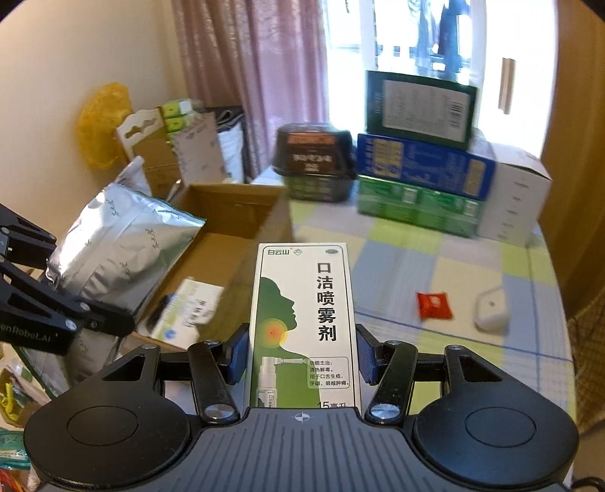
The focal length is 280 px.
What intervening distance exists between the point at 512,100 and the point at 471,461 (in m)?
1.07

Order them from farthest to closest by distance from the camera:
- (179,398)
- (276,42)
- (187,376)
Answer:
(276,42) → (179,398) → (187,376)

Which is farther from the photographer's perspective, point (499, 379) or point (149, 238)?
point (149, 238)

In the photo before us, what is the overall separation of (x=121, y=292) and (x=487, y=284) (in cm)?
53.8

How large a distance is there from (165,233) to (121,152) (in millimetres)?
1376

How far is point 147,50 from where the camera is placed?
129.1cm

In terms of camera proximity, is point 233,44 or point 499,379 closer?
point 499,379

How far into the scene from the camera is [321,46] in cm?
115.7

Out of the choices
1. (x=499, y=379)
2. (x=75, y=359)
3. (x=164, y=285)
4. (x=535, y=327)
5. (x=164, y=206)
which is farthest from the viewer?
(x=164, y=285)

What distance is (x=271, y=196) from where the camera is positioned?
487 millimetres

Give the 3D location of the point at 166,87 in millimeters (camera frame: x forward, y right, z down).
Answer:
(1585, -976, -1245)

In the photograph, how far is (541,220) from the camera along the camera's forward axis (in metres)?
0.57

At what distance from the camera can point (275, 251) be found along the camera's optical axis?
0.498ft

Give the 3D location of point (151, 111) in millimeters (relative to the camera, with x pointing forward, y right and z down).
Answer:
(1249, -836, -822)

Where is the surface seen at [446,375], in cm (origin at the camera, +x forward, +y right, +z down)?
(7.1, 4.3, 3.4)

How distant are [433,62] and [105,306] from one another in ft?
6.58

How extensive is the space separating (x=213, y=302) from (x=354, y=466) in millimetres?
376

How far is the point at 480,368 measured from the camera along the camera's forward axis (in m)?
0.07

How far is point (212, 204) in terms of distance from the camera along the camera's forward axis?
541mm

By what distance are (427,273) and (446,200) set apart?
0.15m

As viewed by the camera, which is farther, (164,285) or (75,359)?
(164,285)

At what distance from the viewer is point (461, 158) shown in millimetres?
429

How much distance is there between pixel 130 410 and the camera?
50mm
